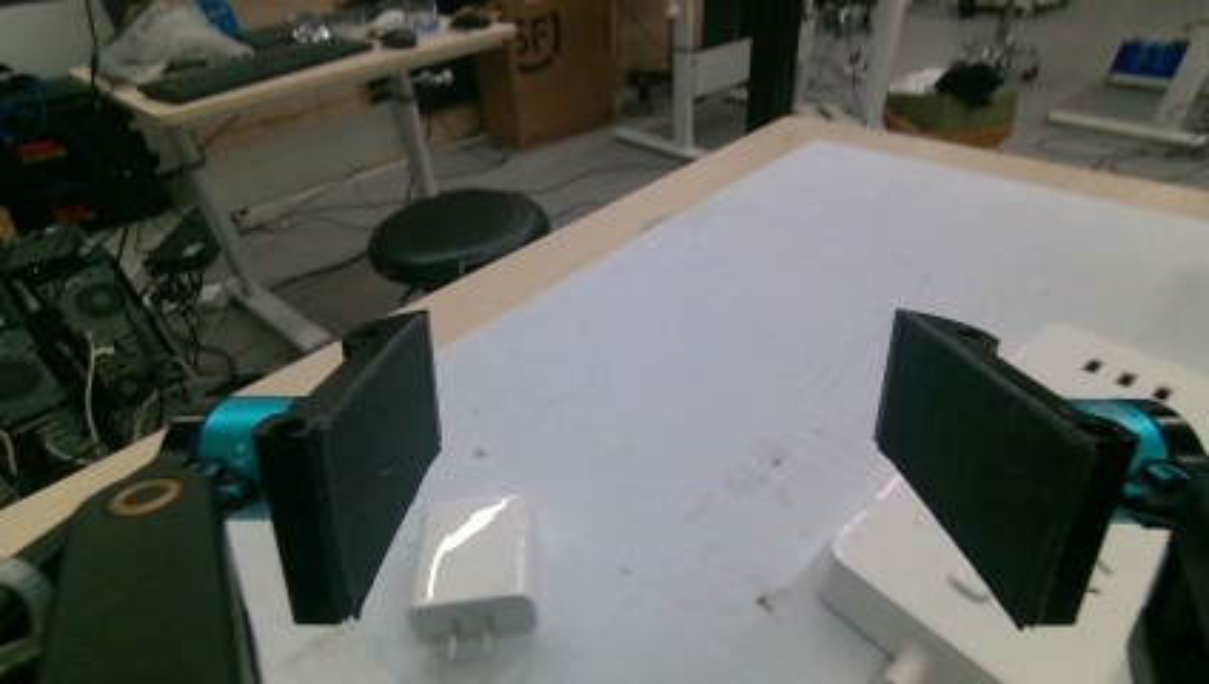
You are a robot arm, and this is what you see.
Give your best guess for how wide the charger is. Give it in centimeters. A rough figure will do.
4 cm wide.
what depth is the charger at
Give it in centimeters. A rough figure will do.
24 cm or so.
